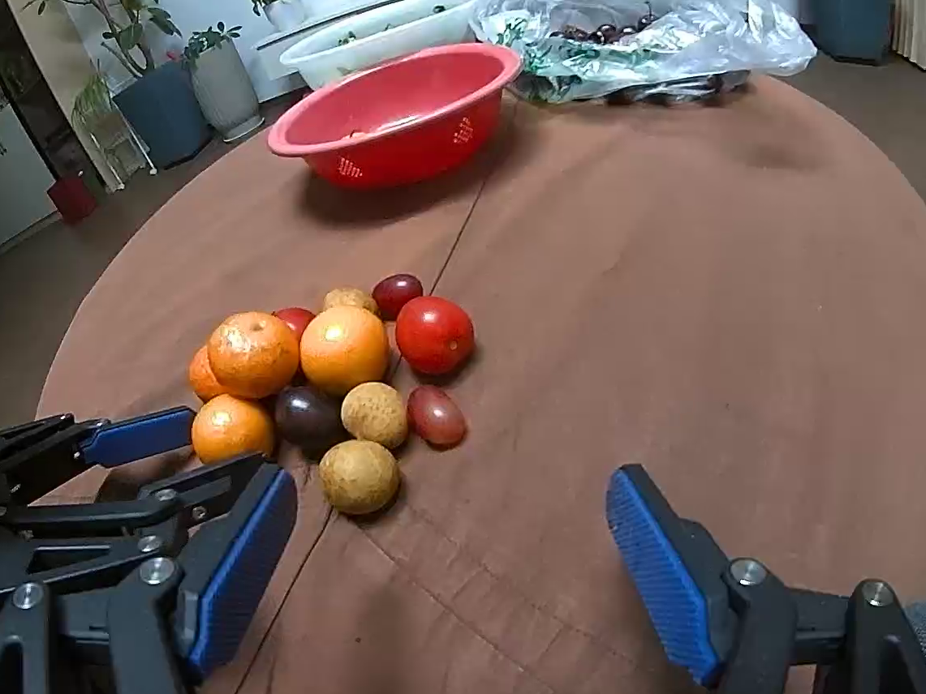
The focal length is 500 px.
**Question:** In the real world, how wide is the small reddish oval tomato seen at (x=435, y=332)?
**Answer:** approximately 3.2 centimeters

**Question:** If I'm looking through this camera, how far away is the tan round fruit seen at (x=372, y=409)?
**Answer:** approximately 18.0 centimeters

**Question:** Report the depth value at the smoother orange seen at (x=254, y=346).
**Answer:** approximately 18.4 centimeters

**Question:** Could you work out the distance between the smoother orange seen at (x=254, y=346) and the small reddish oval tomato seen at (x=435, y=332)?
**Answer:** approximately 7.2 centimeters

